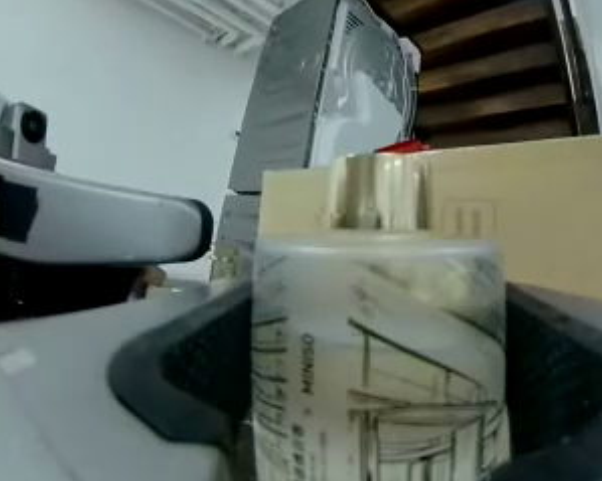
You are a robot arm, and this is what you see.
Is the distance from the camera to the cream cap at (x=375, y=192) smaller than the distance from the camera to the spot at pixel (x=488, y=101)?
Yep.
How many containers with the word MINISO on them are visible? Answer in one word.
One
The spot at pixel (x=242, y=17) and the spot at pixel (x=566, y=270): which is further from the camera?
The spot at pixel (x=242, y=17).
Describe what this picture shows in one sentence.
A gripper with black fingers holds a translucent MINISO container with line drawings and a cream-colored top, with a cardboard box, a tall grey cabinet-like appliance and a white wall behind it.
